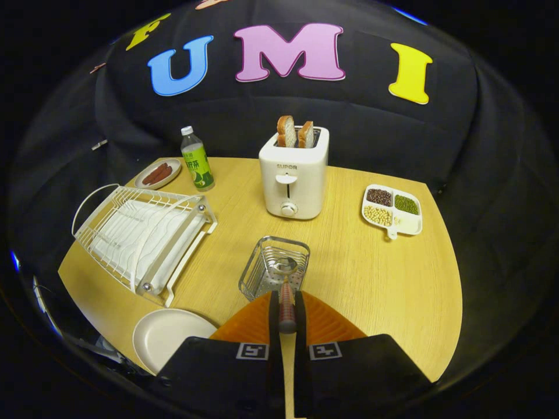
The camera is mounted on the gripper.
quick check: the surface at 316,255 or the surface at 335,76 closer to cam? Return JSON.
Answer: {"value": "surface at 316,255"}
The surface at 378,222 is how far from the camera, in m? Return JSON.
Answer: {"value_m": 0.371}
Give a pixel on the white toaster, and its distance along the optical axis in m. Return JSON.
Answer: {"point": [292, 177], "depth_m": 0.325}
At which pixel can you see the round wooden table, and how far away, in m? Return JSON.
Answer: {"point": [377, 280], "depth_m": 0.285}
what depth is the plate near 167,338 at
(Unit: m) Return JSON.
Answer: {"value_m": 0.209}
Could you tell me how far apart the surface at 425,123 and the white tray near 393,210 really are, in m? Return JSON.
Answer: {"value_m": 0.434}
